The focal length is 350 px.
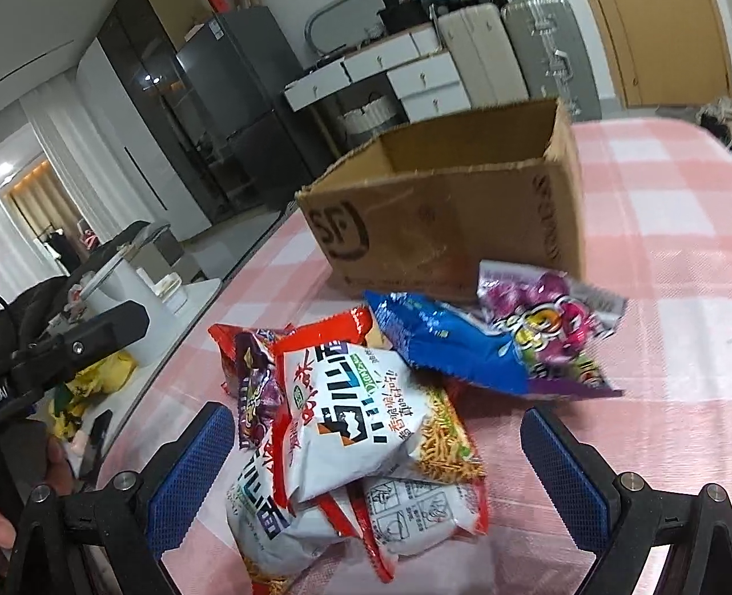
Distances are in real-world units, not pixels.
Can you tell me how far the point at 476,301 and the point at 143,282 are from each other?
77.6cm

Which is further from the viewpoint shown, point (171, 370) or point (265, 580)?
point (171, 370)

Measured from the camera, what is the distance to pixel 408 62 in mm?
1618

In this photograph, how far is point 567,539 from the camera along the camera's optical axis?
0.118 metres

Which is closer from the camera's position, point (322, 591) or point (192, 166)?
point (322, 591)

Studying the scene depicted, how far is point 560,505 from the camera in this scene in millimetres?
72

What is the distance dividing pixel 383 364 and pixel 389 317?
0.103ft

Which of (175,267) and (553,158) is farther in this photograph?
(175,267)

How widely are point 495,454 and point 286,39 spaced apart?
2800mm

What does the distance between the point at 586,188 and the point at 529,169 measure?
0.220m

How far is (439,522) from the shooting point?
136mm

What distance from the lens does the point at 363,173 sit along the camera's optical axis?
1.171 ft

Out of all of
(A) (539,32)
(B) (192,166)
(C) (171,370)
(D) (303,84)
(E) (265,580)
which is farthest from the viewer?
(B) (192,166)

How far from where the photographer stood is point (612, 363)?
0.569ft

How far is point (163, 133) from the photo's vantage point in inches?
102.35

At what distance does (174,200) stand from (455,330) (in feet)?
12.171

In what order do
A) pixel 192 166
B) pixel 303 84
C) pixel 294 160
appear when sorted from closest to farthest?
pixel 303 84
pixel 294 160
pixel 192 166

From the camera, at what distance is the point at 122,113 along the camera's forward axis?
248.7 cm

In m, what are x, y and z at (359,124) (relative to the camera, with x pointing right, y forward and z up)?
(-0.047, 2.003, 1.084)

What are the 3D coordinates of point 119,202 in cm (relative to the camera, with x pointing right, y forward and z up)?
(-261.9, 294.8, 102.9)

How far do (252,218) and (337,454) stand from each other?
3.029 meters

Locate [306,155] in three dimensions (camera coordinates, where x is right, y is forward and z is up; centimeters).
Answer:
(-41.5, 226.0, 98.0)

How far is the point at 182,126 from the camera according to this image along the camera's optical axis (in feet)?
8.163
